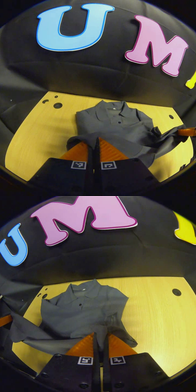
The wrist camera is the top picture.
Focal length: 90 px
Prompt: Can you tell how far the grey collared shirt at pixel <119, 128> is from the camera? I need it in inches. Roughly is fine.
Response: Somewhere near 15 in.

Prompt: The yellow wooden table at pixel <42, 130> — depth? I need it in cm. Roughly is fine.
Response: Looks like 31 cm.

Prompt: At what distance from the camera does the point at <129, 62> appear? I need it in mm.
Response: That's 344 mm.

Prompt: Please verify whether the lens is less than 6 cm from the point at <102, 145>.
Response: No

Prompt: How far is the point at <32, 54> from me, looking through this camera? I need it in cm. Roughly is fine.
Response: Looks like 30 cm.

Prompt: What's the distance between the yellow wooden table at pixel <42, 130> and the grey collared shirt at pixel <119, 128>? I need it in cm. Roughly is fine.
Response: ~36 cm

